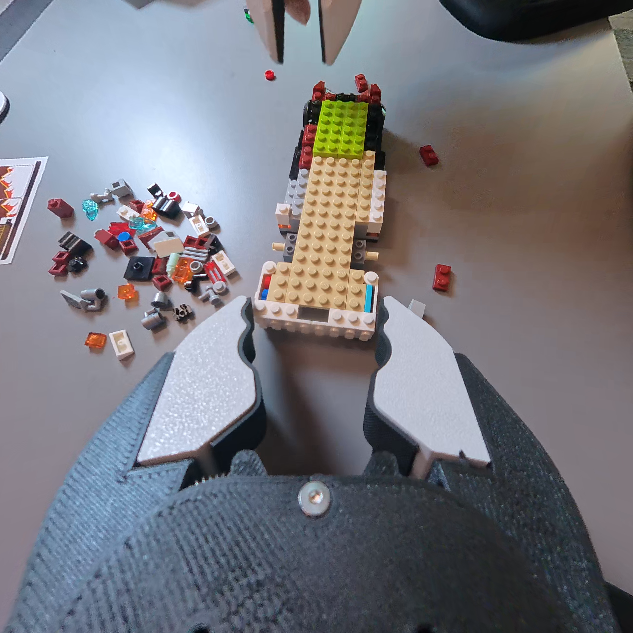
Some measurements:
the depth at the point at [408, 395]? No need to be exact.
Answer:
Roughly 8cm.
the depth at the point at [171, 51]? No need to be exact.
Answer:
Roughly 25cm.
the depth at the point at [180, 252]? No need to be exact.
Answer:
Roughly 17cm.
